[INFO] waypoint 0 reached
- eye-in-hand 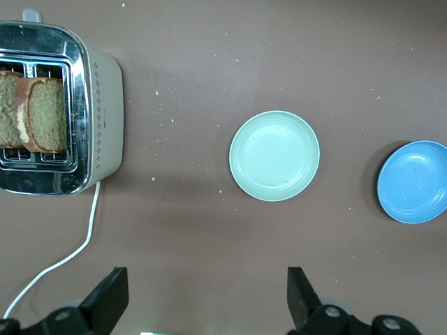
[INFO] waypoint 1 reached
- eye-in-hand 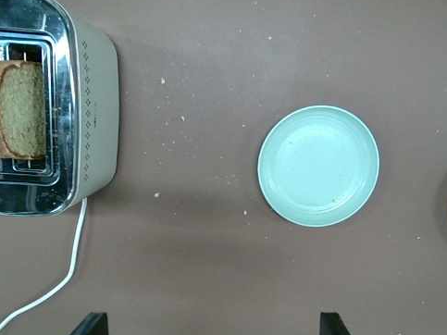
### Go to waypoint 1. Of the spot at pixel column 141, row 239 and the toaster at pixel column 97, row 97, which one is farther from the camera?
spot at pixel column 141, row 239

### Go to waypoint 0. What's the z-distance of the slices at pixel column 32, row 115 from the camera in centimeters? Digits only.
35.1

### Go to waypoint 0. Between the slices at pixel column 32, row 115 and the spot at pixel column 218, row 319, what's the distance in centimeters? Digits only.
60.2

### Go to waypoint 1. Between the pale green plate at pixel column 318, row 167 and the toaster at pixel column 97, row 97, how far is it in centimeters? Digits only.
35.3

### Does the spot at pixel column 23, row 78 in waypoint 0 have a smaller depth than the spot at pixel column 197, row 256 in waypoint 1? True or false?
True.

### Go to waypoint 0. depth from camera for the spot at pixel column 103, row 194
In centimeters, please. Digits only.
59.9

